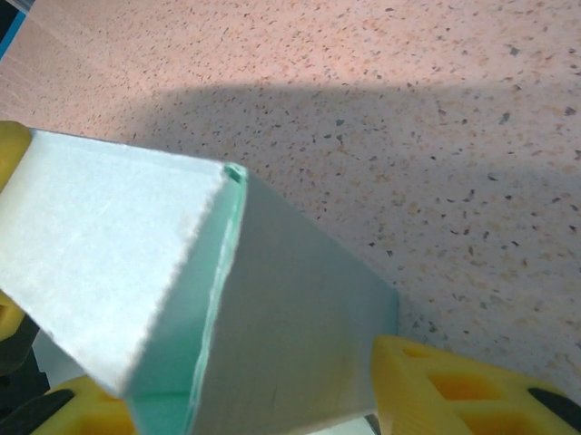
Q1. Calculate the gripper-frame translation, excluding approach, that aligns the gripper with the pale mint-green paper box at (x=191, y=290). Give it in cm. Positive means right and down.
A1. -1.7, -3.8

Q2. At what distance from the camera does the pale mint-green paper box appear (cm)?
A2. 5.5

